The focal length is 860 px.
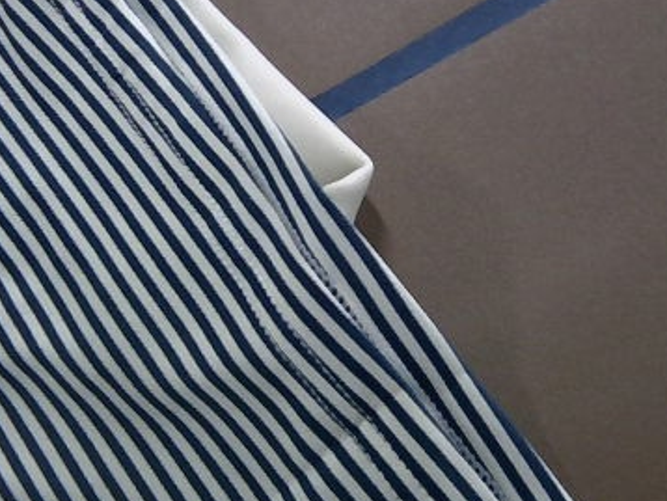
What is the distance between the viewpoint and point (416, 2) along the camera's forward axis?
0.853 ft

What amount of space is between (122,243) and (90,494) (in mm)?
70

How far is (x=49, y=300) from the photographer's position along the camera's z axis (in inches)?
9.54

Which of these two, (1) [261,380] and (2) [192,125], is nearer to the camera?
(1) [261,380]

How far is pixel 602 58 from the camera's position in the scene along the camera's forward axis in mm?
243

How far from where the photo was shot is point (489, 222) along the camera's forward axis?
0.239 meters

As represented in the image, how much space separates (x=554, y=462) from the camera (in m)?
0.219

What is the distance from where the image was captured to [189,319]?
231mm

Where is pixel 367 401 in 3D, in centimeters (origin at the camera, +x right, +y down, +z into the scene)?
(0.9, 3.9, 21.9)

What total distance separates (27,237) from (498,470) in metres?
0.147

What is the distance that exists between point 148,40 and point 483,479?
0.156 m

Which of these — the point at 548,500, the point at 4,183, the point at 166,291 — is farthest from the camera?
the point at 4,183

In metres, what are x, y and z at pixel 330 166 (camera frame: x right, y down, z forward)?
(-0.001, -0.023, 0.237)

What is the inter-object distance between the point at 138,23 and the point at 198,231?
0.068 metres

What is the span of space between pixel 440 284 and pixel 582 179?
0.047 m

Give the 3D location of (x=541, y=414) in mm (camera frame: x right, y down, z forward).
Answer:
(54, 42, 223)

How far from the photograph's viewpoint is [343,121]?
0.838 feet

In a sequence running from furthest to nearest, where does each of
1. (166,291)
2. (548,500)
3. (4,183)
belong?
(4,183) → (166,291) → (548,500)

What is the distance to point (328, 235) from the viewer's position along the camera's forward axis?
0.223 meters

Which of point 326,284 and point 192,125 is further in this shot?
point 192,125

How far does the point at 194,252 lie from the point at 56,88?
7.2 centimetres

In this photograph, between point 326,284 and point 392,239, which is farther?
point 392,239

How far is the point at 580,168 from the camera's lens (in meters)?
0.237
